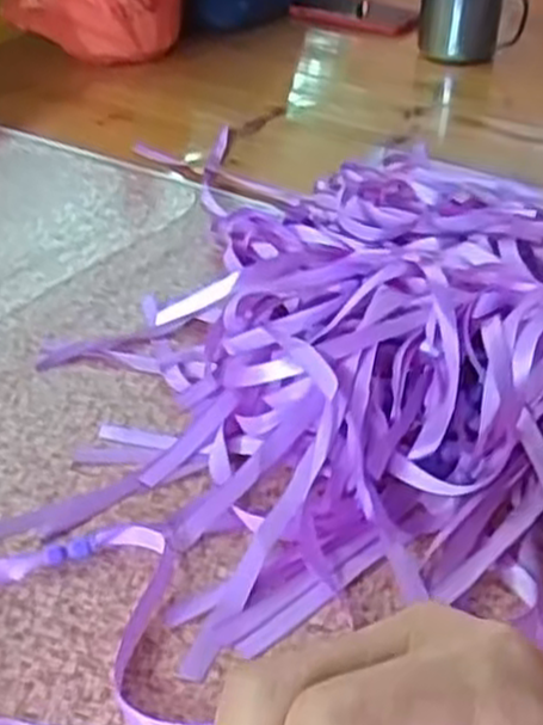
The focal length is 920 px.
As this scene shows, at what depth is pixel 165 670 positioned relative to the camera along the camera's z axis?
0.347 m

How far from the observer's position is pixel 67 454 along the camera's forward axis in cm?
44.5

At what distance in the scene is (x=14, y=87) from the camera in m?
0.857

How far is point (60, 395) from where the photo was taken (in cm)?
48.3

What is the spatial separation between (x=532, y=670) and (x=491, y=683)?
10mm

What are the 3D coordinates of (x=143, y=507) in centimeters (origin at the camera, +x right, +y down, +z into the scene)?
(-5.8, 6.6, 41.9)

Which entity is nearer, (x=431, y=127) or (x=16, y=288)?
(x=16, y=288)

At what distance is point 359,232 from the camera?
21.42 inches

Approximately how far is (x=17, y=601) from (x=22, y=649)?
24 mm

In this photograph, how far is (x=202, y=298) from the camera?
20.92 inches

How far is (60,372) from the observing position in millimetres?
499

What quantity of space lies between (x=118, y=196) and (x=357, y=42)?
396 mm

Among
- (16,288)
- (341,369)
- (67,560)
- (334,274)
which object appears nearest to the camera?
(67,560)

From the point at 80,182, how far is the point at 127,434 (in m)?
0.289

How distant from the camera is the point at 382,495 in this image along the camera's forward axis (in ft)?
1.349

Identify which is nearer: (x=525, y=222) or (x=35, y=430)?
(x=35, y=430)

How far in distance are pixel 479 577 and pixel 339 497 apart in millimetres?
72

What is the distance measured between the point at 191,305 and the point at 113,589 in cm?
20.0

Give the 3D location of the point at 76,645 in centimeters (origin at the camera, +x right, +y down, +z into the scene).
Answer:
(-7.5, 11.0, 35.6)

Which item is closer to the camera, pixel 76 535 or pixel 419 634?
pixel 419 634

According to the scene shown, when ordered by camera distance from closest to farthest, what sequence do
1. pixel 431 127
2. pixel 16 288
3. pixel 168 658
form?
pixel 168 658 → pixel 16 288 → pixel 431 127

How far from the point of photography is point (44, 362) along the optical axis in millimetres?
505

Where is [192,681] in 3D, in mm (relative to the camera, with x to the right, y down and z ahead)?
(-30, 120, 343)
